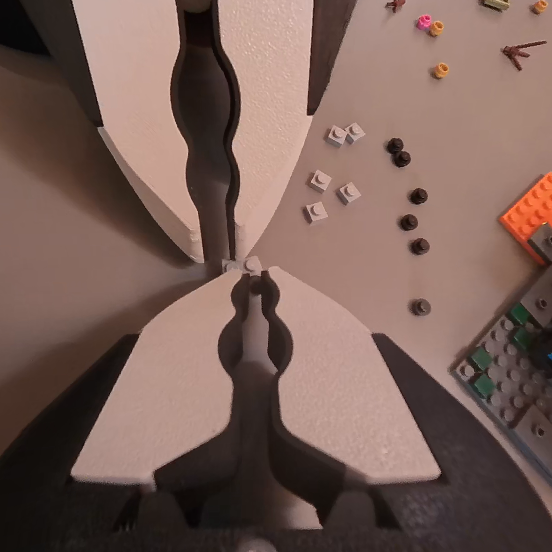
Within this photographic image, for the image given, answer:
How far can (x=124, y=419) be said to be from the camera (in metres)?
0.07

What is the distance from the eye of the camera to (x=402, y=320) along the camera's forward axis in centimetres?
17.1

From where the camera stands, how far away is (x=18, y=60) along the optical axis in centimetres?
16.4

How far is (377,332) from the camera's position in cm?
16.5

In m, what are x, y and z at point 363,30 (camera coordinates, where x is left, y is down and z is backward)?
(-0.048, -0.136, -0.223)

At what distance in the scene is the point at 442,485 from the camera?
62 mm

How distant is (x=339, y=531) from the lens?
0.05 m

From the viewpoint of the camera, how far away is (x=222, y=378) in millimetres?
80

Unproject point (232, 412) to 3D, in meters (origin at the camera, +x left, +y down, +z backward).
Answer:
(0.009, 0.028, -0.073)

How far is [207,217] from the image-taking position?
16.3cm

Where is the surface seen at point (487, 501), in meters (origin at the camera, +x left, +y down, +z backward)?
(-0.033, 0.036, -0.060)

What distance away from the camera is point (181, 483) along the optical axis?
0.207 ft
